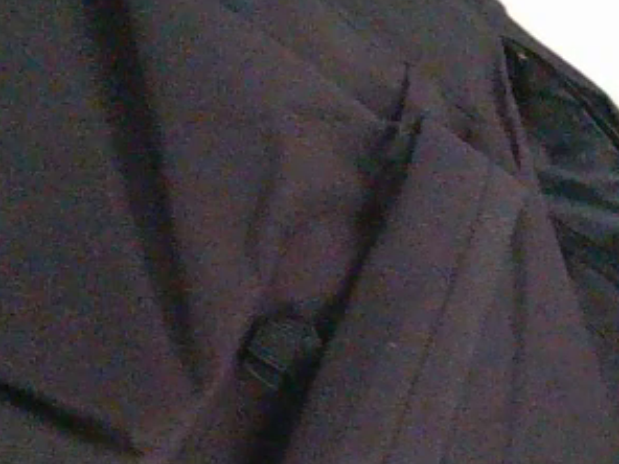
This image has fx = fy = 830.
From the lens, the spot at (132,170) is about 0.192 m away.
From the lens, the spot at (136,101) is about 0.197 m away.
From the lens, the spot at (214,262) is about 0.190 m away.
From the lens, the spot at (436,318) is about 0.216 m away.
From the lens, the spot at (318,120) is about 0.223 m away.
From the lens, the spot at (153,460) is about 0.169 m away.
